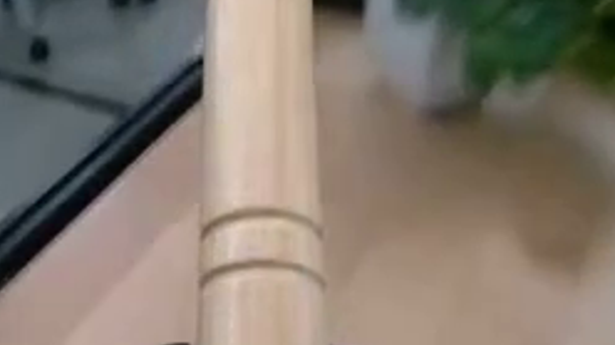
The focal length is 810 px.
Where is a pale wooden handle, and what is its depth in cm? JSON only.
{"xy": [261, 261], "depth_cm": 10.0}
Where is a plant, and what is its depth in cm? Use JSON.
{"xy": [536, 8], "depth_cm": 38.0}
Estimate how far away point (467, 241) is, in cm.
38.7
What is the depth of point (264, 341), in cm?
9.6
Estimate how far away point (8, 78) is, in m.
2.17
